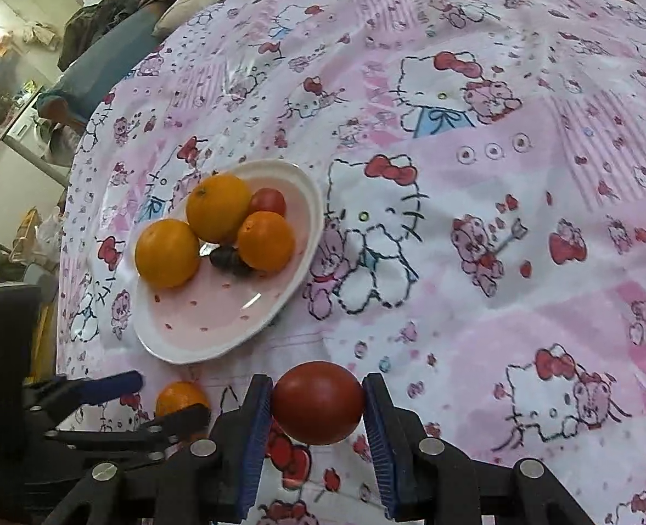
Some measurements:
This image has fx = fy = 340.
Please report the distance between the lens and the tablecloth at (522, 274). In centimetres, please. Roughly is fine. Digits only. 18
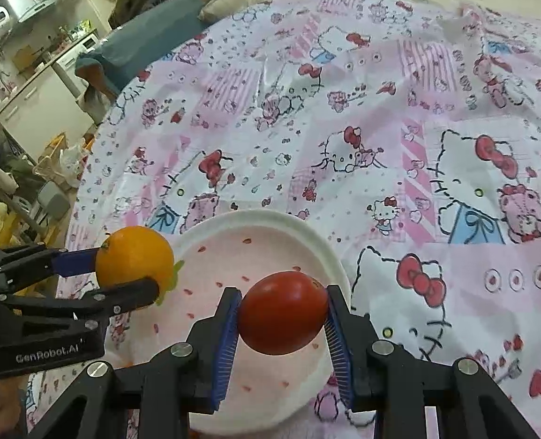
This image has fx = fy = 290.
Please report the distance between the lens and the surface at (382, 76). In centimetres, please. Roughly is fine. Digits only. 33
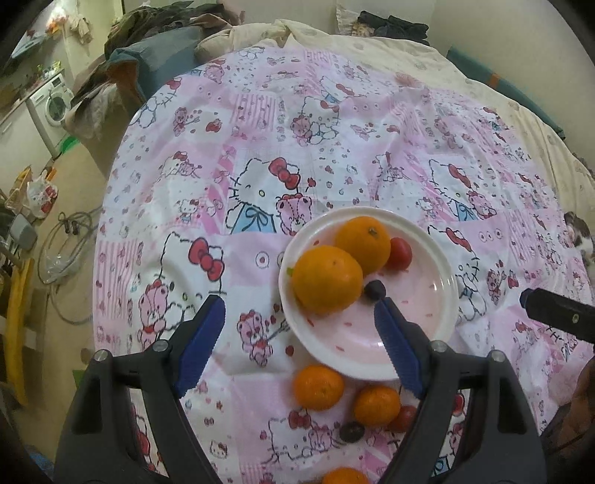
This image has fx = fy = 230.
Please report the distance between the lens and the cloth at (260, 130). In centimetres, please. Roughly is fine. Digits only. 36
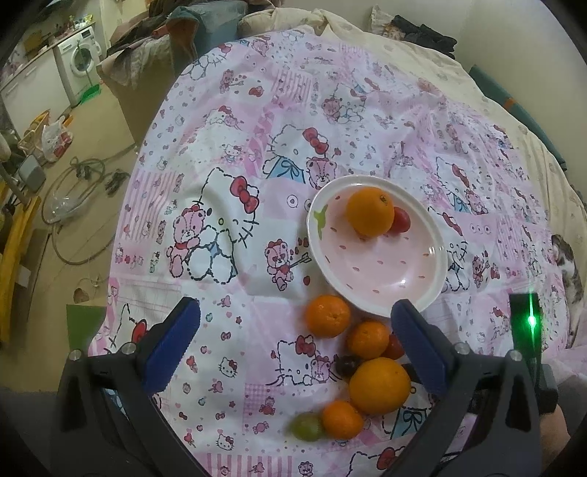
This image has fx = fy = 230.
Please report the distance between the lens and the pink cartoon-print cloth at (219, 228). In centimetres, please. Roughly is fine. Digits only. 24
